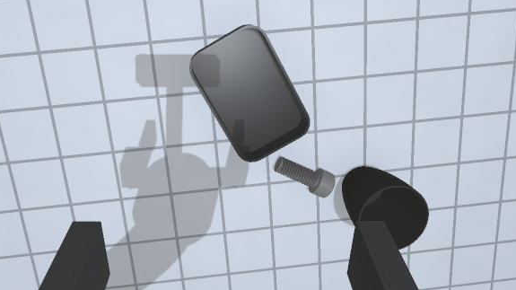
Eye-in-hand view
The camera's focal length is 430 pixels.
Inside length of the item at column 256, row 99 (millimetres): 129 millimetres
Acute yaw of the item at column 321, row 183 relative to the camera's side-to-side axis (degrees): 27 degrees
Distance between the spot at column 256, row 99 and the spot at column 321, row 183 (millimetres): 122 millimetres
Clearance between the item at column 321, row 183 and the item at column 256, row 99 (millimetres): 16 millimetres
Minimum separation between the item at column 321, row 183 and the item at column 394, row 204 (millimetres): 13 millimetres
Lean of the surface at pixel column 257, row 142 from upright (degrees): 89 degrees
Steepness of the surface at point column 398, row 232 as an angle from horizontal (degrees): 87 degrees
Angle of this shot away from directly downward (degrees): 19 degrees
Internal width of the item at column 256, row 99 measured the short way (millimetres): 83 millimetres
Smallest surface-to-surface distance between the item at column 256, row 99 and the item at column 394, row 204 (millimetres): 78 millimetres
